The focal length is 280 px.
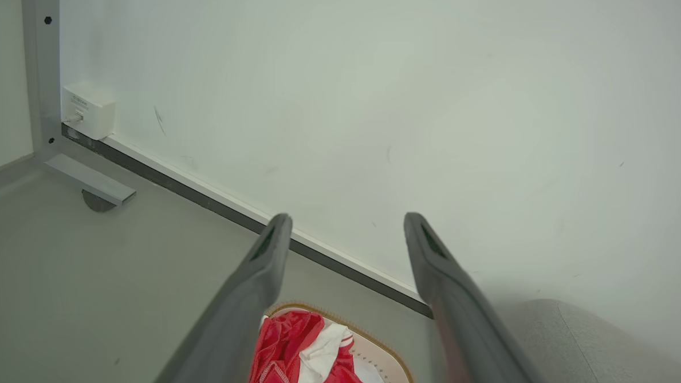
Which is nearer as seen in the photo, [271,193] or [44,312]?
[44,312]

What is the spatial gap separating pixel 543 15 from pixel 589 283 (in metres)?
0.668

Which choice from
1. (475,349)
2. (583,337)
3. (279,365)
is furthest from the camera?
(583,337)

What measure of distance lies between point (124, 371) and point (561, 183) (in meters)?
0.871

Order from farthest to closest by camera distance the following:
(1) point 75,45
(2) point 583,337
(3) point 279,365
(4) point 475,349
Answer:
(1) point 75,45 → (2) point 583,337 → (3) point 279,365 → (4) point 475,349

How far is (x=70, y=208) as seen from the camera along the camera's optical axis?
0.553 metres

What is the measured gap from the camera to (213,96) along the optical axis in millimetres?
584

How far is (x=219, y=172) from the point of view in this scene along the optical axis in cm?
67.5

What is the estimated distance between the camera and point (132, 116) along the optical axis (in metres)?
0.631

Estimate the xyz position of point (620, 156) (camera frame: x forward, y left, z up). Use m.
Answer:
(0.533, -0.557, 0.070)

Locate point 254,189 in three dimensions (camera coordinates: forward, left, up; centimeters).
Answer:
(68.7, 21.0, 0.4)

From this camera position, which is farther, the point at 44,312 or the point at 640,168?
the point at 640,168

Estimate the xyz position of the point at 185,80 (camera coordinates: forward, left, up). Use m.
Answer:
(0.575, 0.318, 0.229)

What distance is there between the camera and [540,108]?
513 mm

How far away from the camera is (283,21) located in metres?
0.499

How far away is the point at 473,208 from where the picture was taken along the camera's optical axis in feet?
2.081

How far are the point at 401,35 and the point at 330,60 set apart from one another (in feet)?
0.433

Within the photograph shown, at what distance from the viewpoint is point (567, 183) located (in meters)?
0.576

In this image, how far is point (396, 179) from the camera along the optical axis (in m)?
0.625

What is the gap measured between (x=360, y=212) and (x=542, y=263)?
478 millimetres

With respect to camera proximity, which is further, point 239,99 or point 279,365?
point 239,99

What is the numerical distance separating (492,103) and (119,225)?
31.19 inches

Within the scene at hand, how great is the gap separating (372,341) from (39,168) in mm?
728
